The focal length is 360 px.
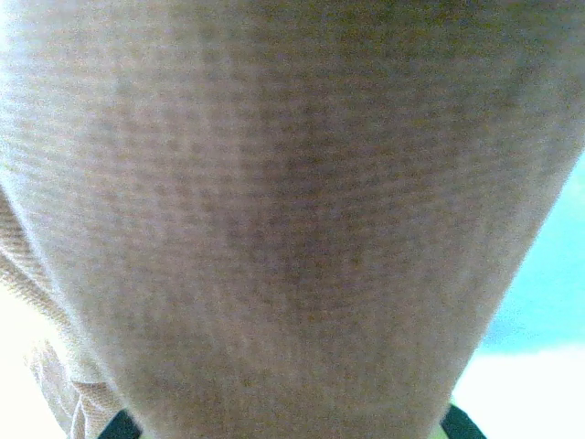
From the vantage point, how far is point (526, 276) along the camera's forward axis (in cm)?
8.8
